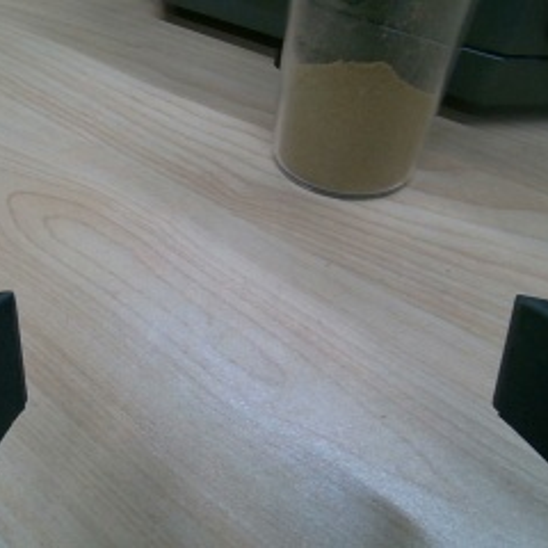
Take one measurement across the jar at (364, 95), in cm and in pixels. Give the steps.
Real size ≈ 4.6 cm
Endpoints: (280, 88), (437, 101)
Size in the image = sqrt((437 - 280)^2 + (101 - 88)^2) = 158 px
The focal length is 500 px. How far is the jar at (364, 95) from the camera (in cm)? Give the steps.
Distance = focal length * real size / size in the image = 500 * 4.6 / 158 = 14.6 cm
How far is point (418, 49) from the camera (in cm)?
13.0
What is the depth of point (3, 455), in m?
0.104
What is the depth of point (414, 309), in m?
0.130
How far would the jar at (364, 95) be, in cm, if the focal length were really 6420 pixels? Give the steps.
Distance = focal length * real size / size in the image = 6420 * 4.6 / 158 = 186.9 cm
